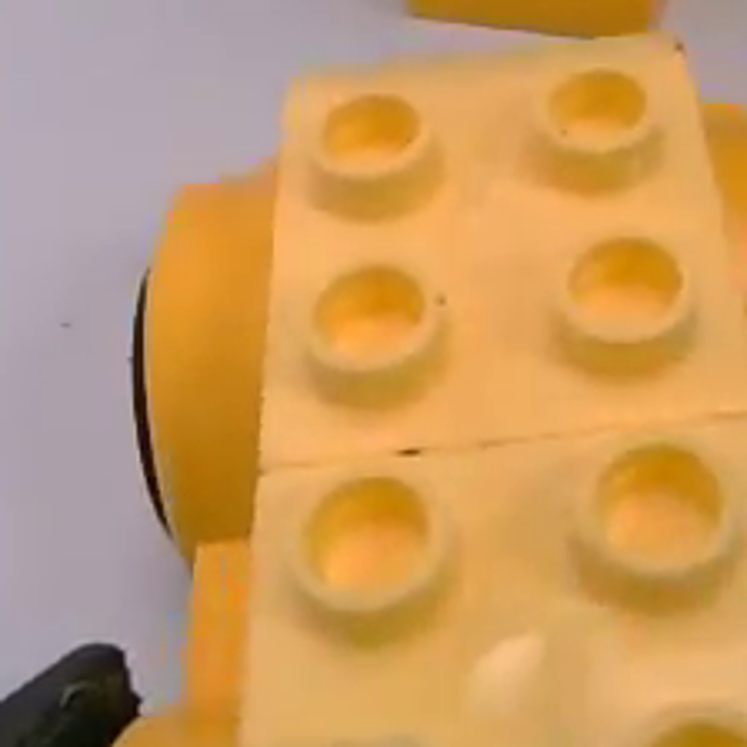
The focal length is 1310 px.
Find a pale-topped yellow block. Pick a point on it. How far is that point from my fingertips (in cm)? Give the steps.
Where the fingertips would meet: at (575, 722), depth ≈ 9.5 cm
Pale-topped yellow block: at (498, 228), depth ≈ 9.0 cm
Forward = object depth - fingertip depth = 9.0 - 9.5 = -0.5 cm
Right of the fingertips ≈ -0.5 cm
Down from the fingertips ≈ -3.6 cm
Straight-line distance = √(forward² + right² + down²) = √((-0.5)² + (-0.5)² + (-3.6)²) = 3.7 cm
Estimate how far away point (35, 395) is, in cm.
13.3
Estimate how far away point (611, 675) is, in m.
0.068
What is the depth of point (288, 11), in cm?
17.2
